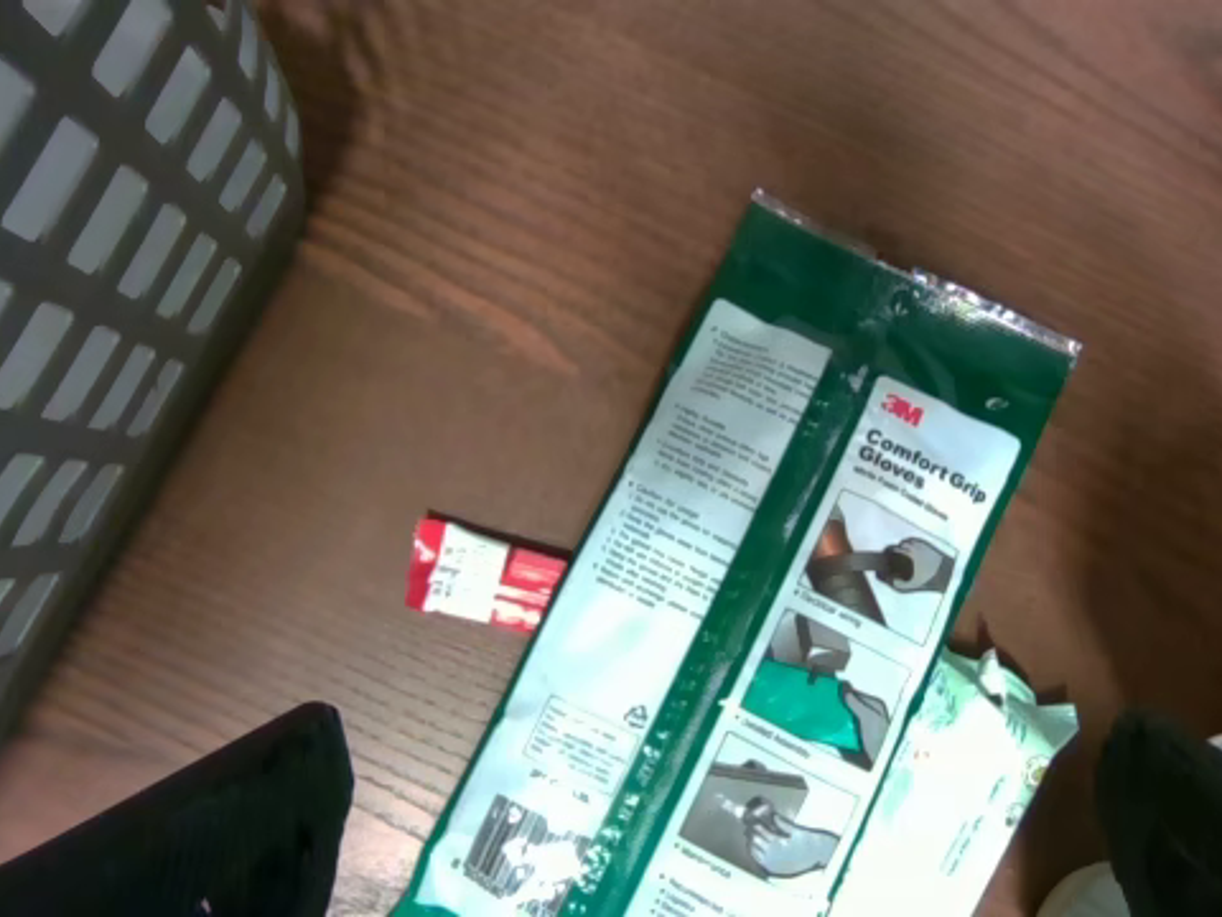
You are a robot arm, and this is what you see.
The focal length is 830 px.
- If the robot picked up the green glove package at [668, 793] and carried it over to the small red packet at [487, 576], would it move up or down in the image?
- Up.
- Estimate the width of the small red packet: is it below 2 centimetres?
- No.
